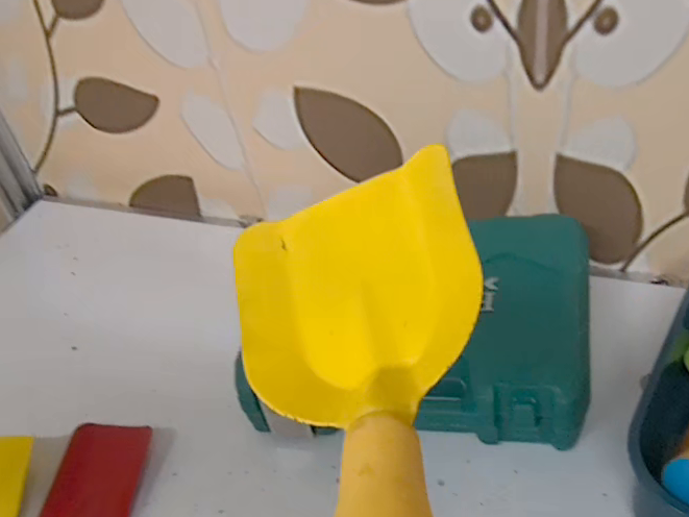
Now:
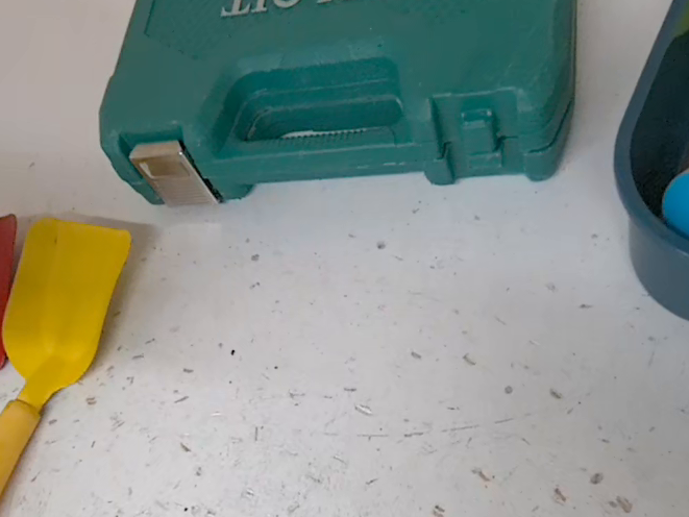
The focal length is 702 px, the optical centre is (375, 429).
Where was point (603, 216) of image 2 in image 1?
[610, 481]
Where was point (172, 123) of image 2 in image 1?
hidden
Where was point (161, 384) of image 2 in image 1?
out of view
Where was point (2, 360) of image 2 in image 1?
out of view
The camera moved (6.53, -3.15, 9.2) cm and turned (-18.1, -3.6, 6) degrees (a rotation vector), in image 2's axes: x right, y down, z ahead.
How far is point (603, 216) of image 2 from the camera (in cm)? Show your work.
Same point in image 1: (610, 481)
Lens distortion: small, but non-square pixels can throw off triangulation
Estimated depth ≈ 34.0 cm
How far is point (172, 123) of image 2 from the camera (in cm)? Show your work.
Same point in image 1: hidden, so can't triangulate
Estimated depth ≈ 35.4 cm
